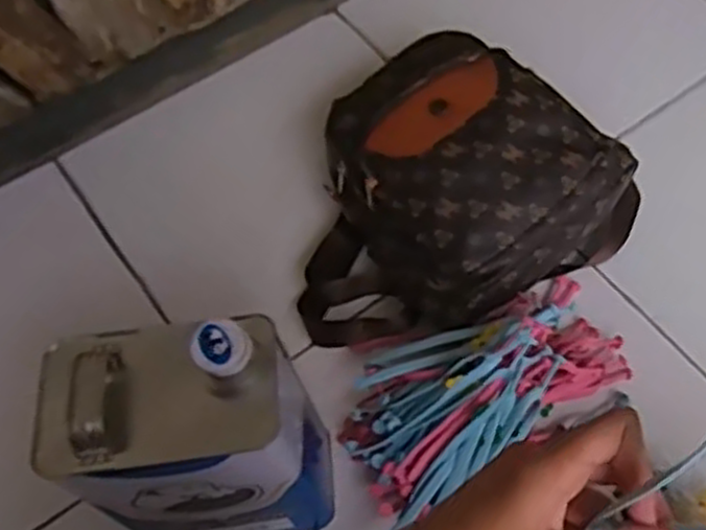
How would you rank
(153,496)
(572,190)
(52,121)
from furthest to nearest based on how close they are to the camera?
1. (52,121)
2. (572,190)
3. (153,496)

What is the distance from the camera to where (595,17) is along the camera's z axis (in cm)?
111.4

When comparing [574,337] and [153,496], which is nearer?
[153,496]

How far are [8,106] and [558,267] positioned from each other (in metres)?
0.615

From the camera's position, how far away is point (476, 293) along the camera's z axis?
77.1 centimetres

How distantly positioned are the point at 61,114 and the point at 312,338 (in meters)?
0.395

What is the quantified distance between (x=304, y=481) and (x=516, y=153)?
36.5cm

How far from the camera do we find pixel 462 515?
296 millimetres

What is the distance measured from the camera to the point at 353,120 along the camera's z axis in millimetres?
851

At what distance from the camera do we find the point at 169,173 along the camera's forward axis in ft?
3.430

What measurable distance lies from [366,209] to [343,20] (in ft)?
1.163

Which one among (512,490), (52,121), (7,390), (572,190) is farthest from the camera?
(52,121)

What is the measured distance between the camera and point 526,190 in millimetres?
764

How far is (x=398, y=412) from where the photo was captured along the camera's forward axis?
0.729 metres

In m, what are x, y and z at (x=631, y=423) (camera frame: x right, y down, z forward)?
(0.108, 0.061, 0.303)

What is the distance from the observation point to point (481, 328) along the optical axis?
30.39 inches

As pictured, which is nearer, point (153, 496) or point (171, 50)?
point (153, 496)

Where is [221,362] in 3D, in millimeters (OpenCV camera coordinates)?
(-87, 67, 578)

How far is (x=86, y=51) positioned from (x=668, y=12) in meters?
0.750

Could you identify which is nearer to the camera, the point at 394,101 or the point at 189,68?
the point at 394,101

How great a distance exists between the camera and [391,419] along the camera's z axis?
2.392 feet

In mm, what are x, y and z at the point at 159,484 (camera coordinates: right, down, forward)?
(-136, 158, 609)

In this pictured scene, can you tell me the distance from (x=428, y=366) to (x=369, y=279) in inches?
5.96
